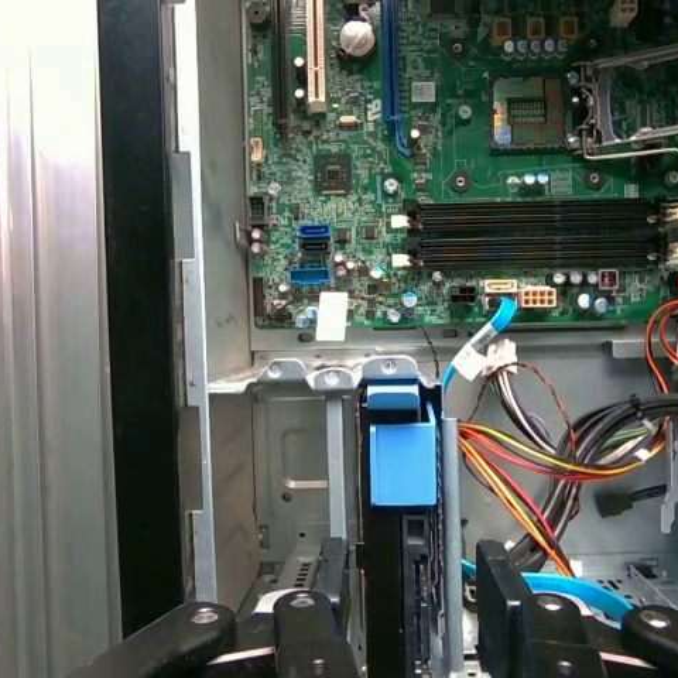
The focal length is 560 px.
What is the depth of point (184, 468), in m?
0.166
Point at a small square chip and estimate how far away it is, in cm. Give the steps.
Pixel: (334, 180)
Edges: (333, 153), (333, 194)
Size in pixels = 194 - 153 = 41 px
Real size ≈ 2.3 cm
Distance = focal length × real size / size in pixels = 560 × 2.3 / 41 = 31.4 cm
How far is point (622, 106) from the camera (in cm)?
30.5
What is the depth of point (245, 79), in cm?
31.2
